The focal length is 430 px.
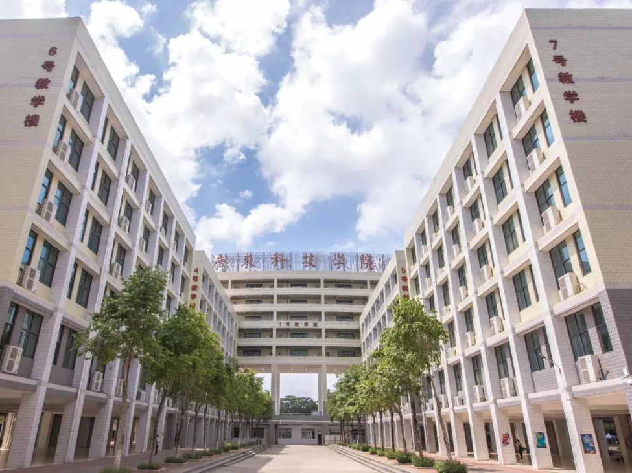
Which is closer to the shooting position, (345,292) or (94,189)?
(94,189)

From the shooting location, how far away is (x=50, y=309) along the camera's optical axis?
19157 millimetres

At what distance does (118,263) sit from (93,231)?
11.1 feet

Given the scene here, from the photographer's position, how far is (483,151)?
87.4ft

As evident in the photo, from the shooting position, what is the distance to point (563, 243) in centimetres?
1926

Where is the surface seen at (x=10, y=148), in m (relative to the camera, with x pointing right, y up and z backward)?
(-13.24, 3.82, -18.42)

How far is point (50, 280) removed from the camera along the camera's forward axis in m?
20.0

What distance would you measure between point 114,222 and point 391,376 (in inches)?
726

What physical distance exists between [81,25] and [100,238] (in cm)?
1129

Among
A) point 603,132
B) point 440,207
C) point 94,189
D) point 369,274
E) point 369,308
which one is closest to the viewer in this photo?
point 603,132

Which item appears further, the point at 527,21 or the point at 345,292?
the point at 345,292

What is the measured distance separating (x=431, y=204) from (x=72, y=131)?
83.5ft

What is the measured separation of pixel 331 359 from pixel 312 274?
14.3 metres

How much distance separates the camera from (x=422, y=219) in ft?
122

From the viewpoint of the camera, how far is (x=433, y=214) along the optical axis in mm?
35705

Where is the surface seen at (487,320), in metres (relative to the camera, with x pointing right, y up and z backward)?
(10.41, -5.12, -26.55)

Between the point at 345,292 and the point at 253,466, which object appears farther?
the point at 345,292

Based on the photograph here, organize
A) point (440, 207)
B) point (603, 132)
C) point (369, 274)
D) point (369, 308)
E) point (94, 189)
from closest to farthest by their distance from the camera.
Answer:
1. point (603, 132)
2. point (94, 189)
3. point (440, 207)
4. point (369, 308)
5. point (369, 274)

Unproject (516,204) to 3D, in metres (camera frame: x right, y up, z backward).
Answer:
(10.26, 1.66, -22.47)

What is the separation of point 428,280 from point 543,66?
20.5 m

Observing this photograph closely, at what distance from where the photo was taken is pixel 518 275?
23.2 metres

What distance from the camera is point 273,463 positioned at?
2737 centimetres

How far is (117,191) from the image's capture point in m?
26.1
